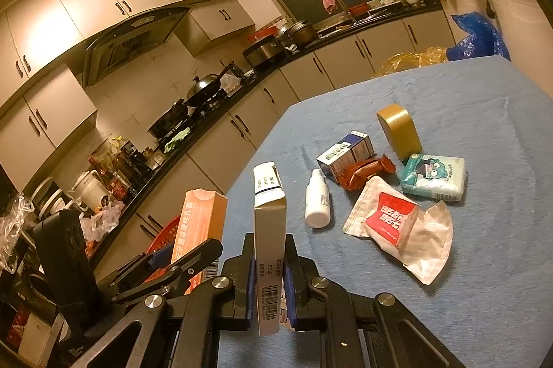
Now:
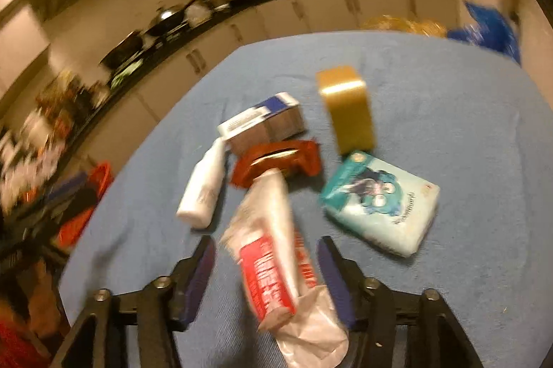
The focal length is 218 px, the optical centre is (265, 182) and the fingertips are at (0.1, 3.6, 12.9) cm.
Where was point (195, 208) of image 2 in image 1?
[322, 209]
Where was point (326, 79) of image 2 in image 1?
[384, 114]
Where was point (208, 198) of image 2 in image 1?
[327, 203]
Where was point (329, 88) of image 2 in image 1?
[388, 118]
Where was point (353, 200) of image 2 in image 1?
[419, 177]
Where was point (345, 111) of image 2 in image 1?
[402, 130]
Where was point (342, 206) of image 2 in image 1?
[415, 183]
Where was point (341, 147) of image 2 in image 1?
[401, 156]
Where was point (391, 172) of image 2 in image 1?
[435, 158]
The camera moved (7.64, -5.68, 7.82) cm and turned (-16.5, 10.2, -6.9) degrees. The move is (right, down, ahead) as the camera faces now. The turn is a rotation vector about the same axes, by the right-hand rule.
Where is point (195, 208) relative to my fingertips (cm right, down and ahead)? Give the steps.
Match in image 1: (322, 209)
Lens distortion: small
Corrected for the turn = (322, 209) rotated by (16.5, -10.2, 6.9) degrees = (282, 150)
Disparity in x = 282 - 195 = 87 px
Pixels from centre = 282 - 265 = 17 px
Depth = (focal length × move right - pixels from centre × move ahead) / disparity = (218 × 7.64 - 17 × 7.82) / 87 = (1665.52 - 132.94) / 87 = 1532.58 / 87 = 17.6 cm
Right of the camera ≈ -5.9 cm
Down from the camera ≈ 2.2 cm
Offset = (right, down, depth) - fingertips = (-5.9, 2.2, 17.6) - (0.1, 3.6, 12.9) = (-6.0, -1.4, 4.7) cm
If I closed now, would that point be between the fingertips? no
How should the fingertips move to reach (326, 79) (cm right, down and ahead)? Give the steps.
Match in image 1: (384, 114)
Lens distortion: too large to triangulate
Depth ≈ 13.8 cm
Right of the camera ≈ 4.3 cm
Down from the camera ≈ -7.3 cm
Offset = (right, down, depth) - fingertips = (4.3, -7.3, 13.8) - (0.1, 3.6, 12.9) = (4.2, -10.9, 0.9) cm
If I closed now, would that point be between the fingertips? no
